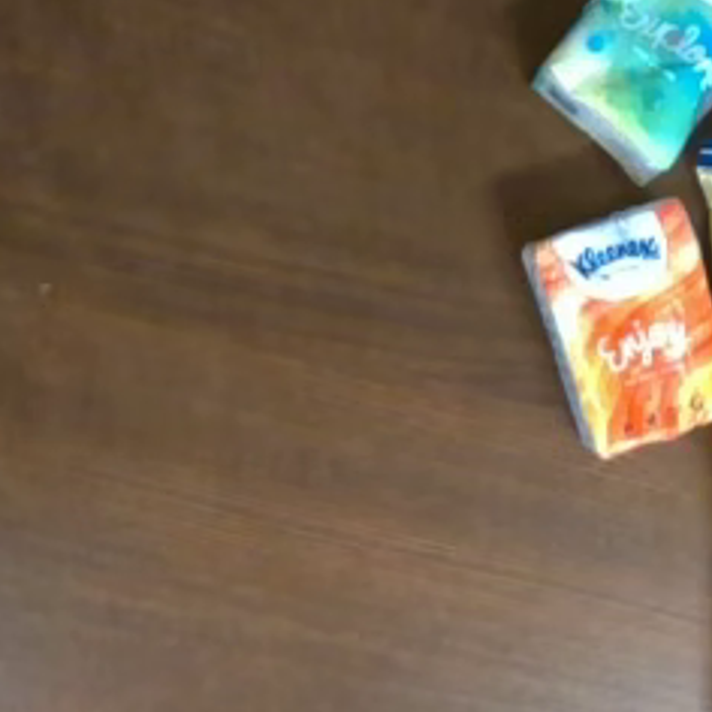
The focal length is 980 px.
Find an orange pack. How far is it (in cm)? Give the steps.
Position in the image: (619, 282)
Opposite edges: (601, 222), (670, 435)
Size in pixels = √((670 − 601)² + (435 − 222)²) = 224 px
Actual size ≈ 7.3 cm
Depth = focal length × actual size / size in pixels = 980 × 7.3 / 224 = 31.9 cm
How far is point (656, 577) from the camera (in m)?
0.354
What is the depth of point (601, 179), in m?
0.341
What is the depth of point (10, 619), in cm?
32.9
